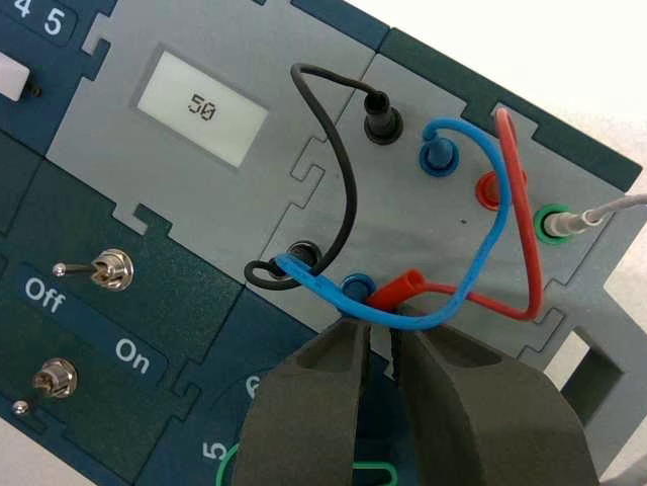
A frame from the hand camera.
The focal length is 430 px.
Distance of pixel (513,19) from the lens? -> 22.1cm
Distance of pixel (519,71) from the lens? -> 22.1cm
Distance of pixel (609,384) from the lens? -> 14.9cm
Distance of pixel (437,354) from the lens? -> 9.3cm
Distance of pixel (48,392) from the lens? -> 19.1cm
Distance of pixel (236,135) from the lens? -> 17.1cm
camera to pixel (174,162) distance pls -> 17.8cm
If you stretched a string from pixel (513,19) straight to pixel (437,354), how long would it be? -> 20.7cm
